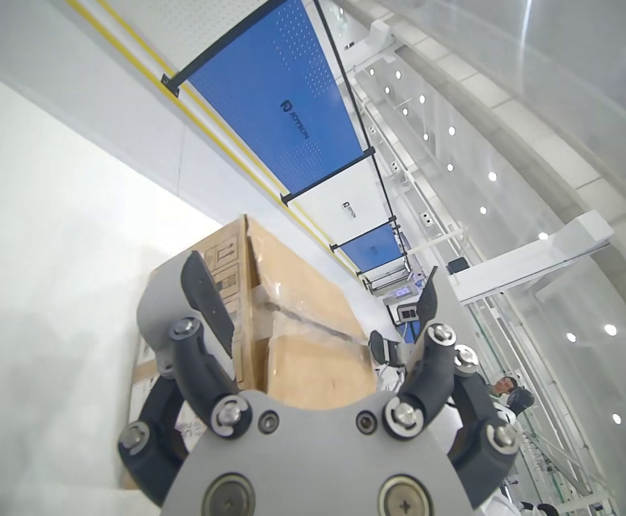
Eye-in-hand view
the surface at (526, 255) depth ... 4.71 meters
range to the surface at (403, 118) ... 7.03 meters
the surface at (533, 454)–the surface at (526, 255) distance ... 5.10 meters
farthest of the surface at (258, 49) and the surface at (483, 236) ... The surface at (483, 236)
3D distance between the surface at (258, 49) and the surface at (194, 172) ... 0.96 meters
